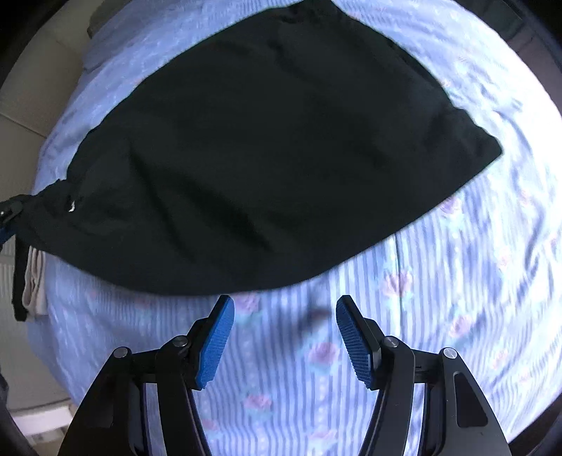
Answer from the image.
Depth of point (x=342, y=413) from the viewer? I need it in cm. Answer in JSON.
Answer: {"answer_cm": 10.9}
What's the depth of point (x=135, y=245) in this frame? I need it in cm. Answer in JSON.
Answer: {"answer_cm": 14.3}
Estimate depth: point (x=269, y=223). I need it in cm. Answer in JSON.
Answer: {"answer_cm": 11.8}
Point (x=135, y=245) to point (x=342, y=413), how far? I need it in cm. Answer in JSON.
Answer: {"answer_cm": 19.7}
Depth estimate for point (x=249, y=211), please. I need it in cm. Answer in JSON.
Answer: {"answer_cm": 12.2}
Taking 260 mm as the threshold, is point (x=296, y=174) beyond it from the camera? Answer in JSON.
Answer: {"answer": false}
